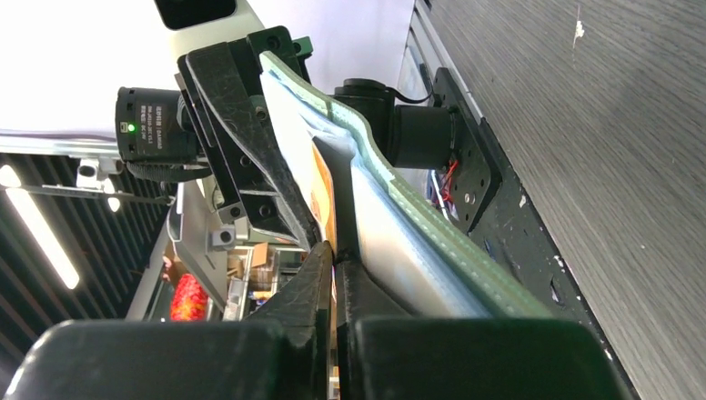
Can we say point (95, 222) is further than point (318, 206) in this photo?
Yes

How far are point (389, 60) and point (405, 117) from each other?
0.339 metres

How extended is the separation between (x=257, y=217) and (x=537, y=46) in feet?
0.720

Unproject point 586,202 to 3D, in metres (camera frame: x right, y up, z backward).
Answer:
(0.127, -0.001, -0.217)

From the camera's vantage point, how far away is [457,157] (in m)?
0.378

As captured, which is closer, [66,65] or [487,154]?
[487,154]

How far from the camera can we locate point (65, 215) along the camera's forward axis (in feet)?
10.251

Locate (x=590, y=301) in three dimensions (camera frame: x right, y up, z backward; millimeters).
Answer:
(126, -54, -209)

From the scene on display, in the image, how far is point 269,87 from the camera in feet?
0.509

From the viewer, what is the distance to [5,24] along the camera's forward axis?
58.5cm

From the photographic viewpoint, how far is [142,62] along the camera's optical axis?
635 mm

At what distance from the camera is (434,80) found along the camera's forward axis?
467 millimetres

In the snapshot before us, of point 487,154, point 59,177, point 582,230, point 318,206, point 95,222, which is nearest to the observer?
point 318,206

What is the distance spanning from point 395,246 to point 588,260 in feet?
0.538

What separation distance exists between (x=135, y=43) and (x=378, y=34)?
0.387m

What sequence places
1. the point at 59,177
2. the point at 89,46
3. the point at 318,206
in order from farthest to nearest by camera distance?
the point at 59,177 → the point at 89,46 → the point at 318,206

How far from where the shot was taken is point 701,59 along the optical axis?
15.8cm

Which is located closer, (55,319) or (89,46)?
(89,46)

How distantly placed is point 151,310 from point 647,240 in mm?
4573

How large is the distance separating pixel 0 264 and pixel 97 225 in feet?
3.238

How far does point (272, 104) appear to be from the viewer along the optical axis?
16.1 centimetres

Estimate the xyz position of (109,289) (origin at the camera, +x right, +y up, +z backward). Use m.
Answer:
(-2.388, -0.879, -3.751)

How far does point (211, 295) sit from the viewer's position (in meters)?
0.867
